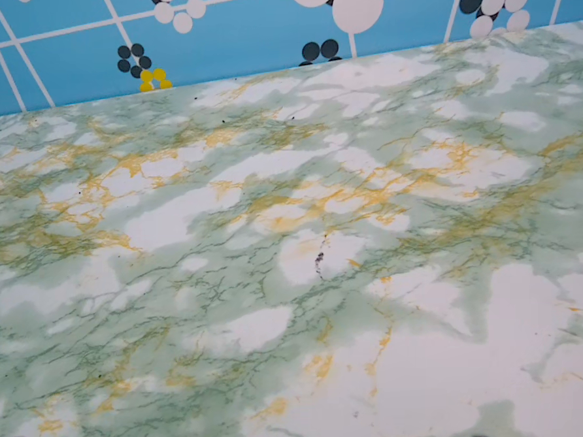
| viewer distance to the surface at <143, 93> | 502 mm |
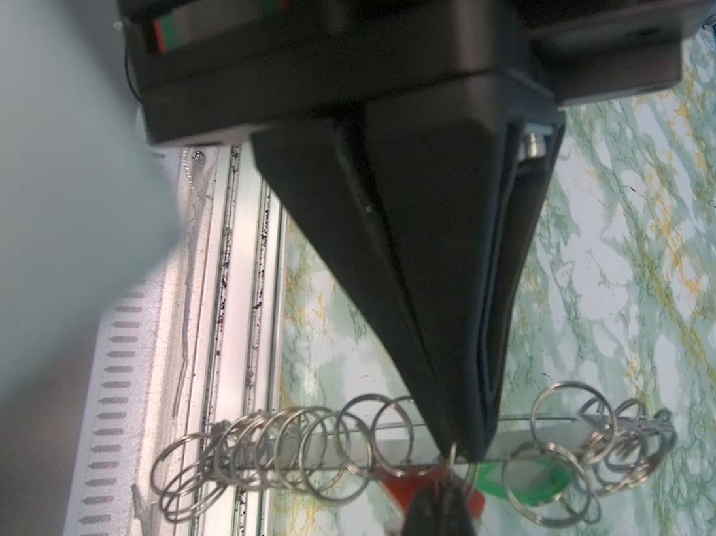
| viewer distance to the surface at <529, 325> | 467 mm |
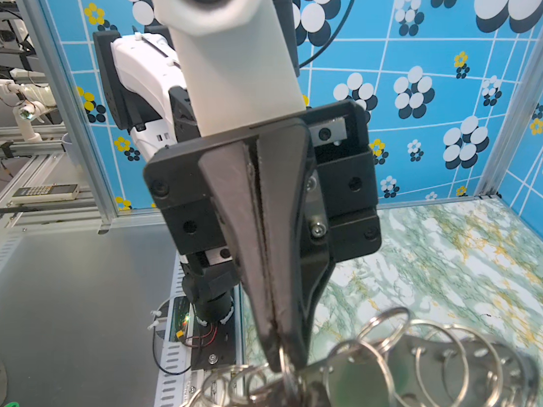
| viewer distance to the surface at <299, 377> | 96 mm |
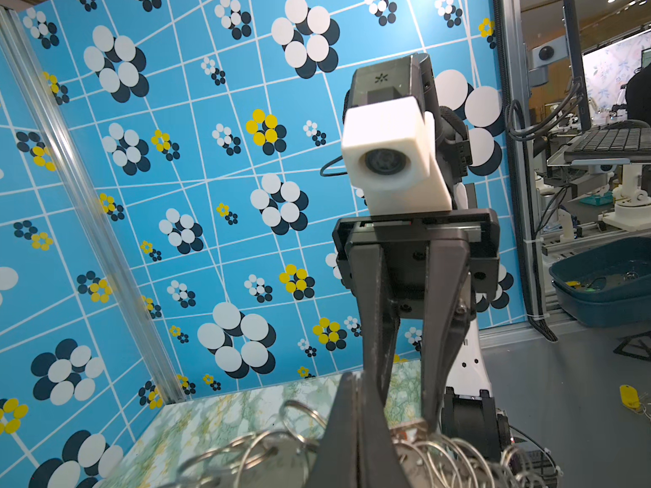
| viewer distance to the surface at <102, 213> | 759 mm |
